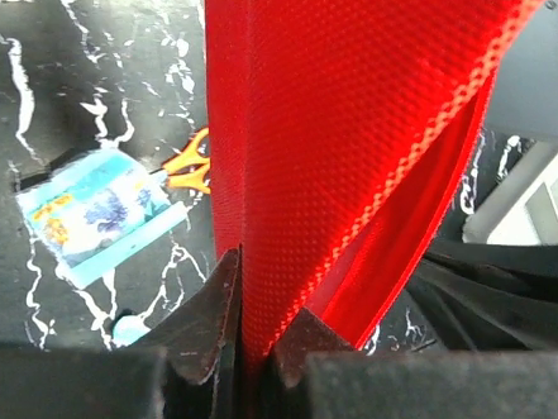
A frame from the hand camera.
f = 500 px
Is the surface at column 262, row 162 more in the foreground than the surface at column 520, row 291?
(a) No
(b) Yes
b
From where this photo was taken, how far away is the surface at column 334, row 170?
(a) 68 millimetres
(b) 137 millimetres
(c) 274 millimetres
a
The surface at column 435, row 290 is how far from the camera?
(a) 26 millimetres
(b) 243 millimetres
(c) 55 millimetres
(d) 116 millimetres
b
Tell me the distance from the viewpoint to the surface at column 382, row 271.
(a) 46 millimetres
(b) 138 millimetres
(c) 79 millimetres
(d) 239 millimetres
b
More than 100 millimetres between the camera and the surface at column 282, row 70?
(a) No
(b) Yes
a
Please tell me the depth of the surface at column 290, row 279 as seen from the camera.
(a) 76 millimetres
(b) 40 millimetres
a
